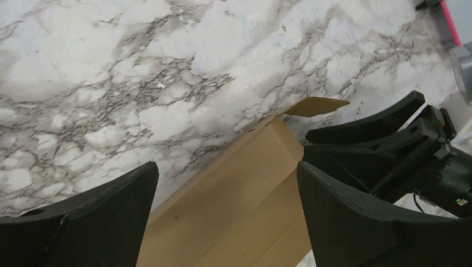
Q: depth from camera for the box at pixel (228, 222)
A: 20.4 cm
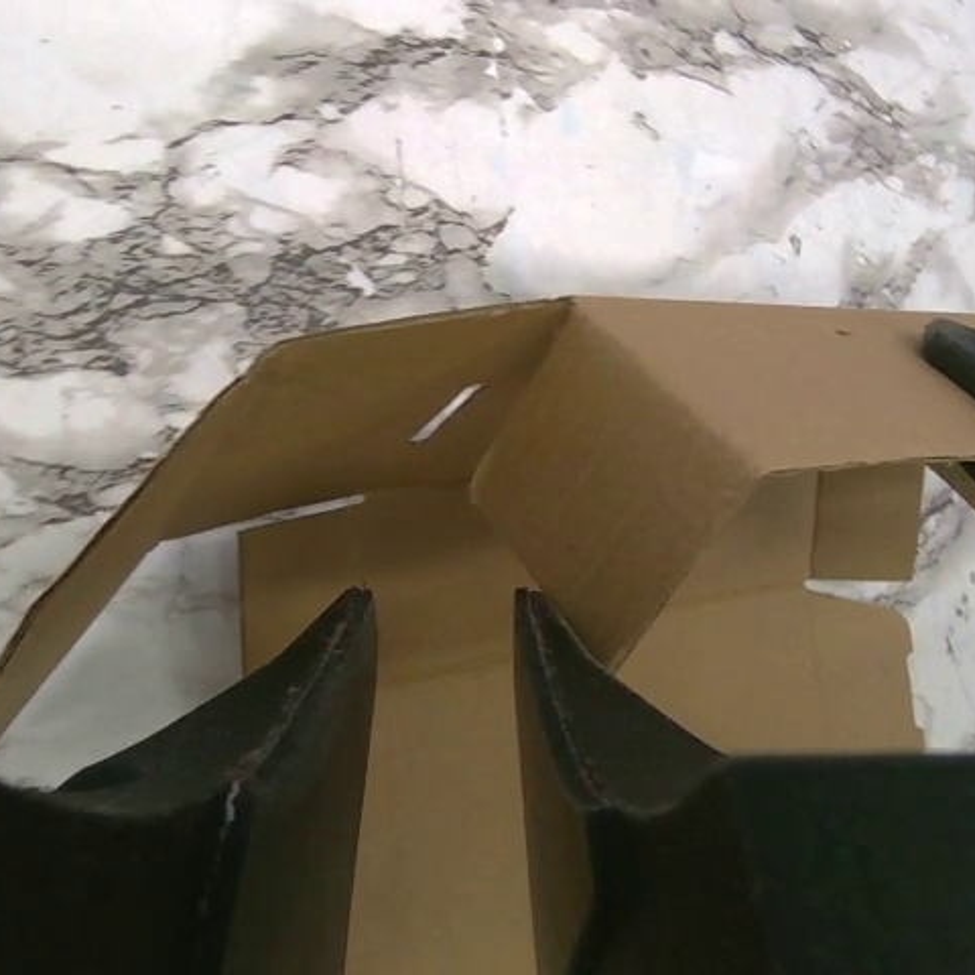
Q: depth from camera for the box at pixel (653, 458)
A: 13.3 cm
